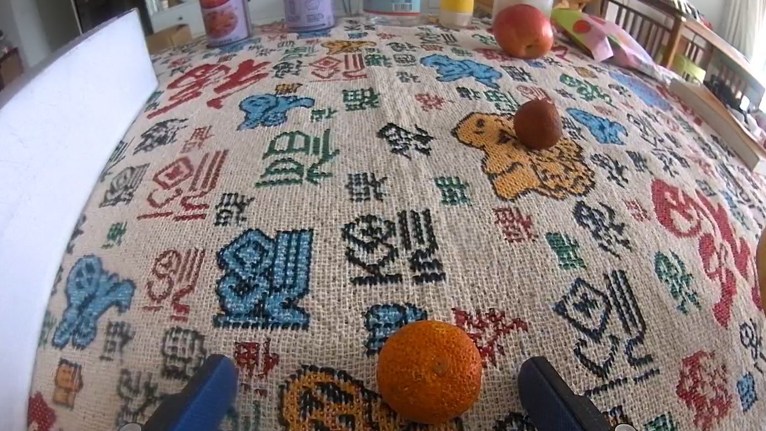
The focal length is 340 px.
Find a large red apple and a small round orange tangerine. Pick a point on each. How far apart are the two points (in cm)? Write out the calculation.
Large red apple: at (521, 30), depth ≈ 26.8 cm
Small round orange tangerine: at (429, 361), depth ≈ 9.2 cm
Gap across the image ≈ 30.0 cm
Depth gap = 26.8 - 9.2 = 17.6 cm
Straight-line distance = √(gap across the image² + depth gap²) = √(30.0² + 17.6²) = 34.8 cm
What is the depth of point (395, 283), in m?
0.134
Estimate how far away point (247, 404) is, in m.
0.105
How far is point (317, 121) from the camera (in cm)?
21.1
